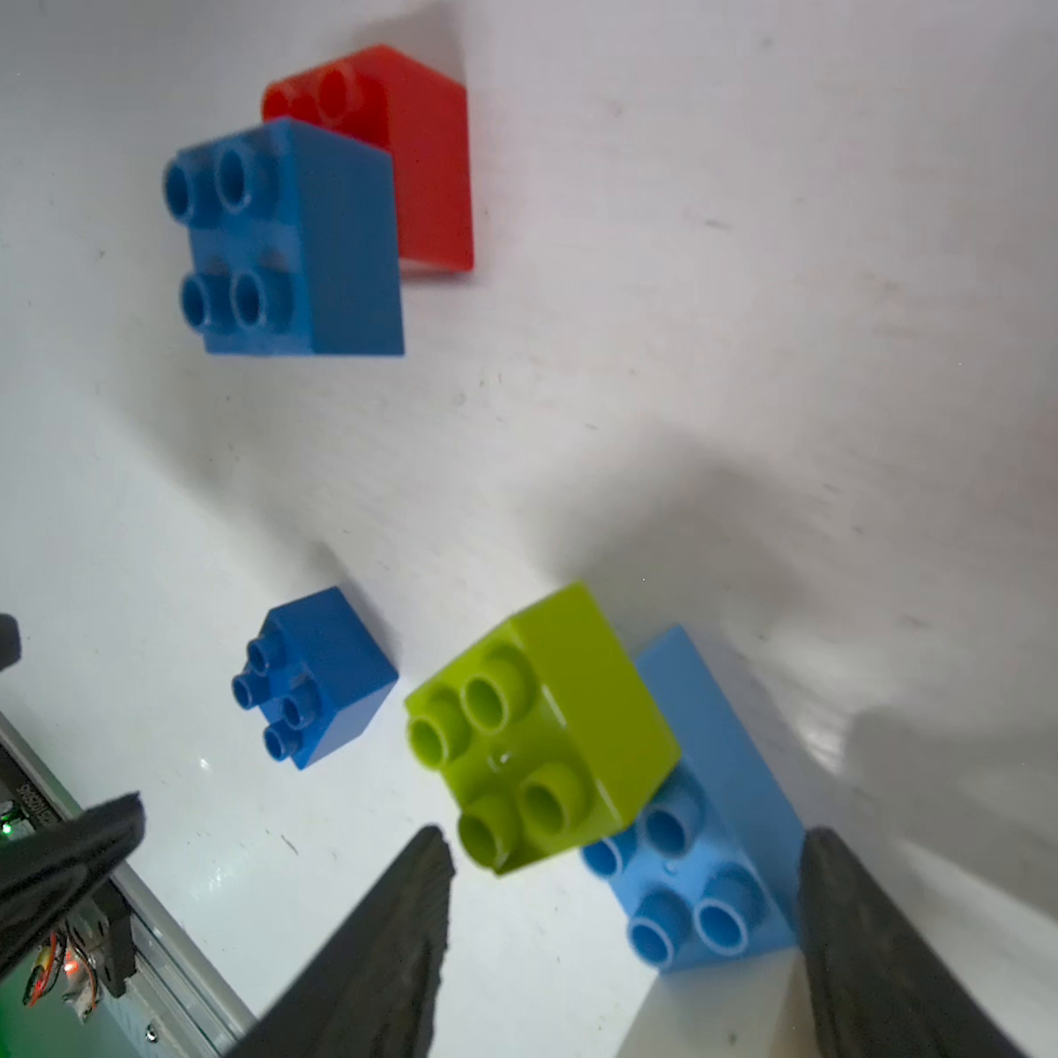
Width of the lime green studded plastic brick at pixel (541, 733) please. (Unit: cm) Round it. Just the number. 3
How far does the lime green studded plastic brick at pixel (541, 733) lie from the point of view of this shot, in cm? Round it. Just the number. 9
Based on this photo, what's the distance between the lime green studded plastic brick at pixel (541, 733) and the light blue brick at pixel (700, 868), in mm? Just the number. 35
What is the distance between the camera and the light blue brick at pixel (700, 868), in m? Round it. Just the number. 0.10
